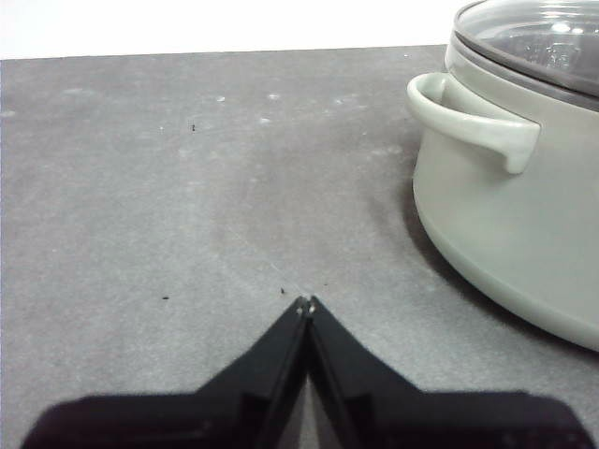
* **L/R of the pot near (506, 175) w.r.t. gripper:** right
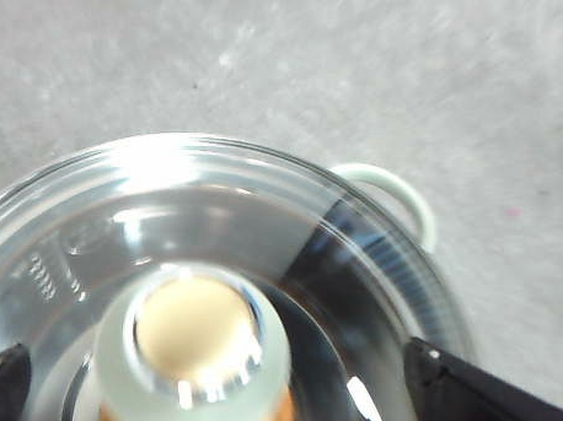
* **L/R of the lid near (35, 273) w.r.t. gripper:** left
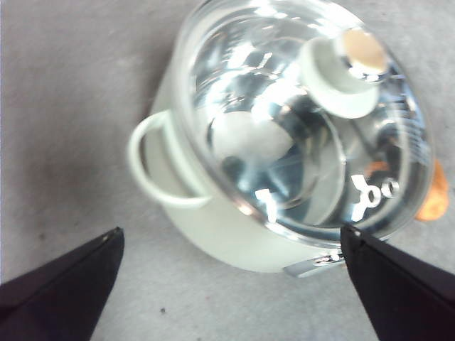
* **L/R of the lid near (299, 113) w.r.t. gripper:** right
